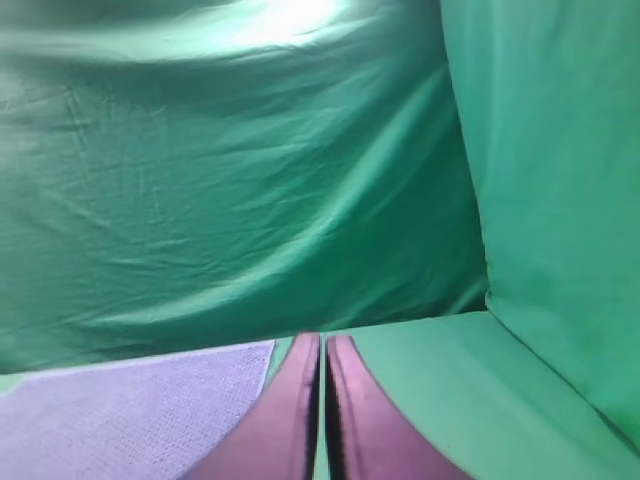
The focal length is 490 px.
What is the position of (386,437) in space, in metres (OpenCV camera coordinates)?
(0.011, 0.031, 0.076)

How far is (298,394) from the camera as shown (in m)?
0.089

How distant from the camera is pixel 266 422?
8.0 centimetres

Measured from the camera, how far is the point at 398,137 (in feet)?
1.780

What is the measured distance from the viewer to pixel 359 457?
0.231 ft

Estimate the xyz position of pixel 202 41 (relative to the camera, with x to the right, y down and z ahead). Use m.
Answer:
(-0.120, -0.204, 0.515)

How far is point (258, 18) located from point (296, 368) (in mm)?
493

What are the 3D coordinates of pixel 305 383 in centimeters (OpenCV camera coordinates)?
(-0.2, 2.8, 9.3)

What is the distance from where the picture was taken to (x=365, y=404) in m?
0.085

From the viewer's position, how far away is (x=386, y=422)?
80 millimetres

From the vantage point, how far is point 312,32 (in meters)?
0.520

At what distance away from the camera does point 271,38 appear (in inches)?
20.38

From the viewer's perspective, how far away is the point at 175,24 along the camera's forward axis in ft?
1.692
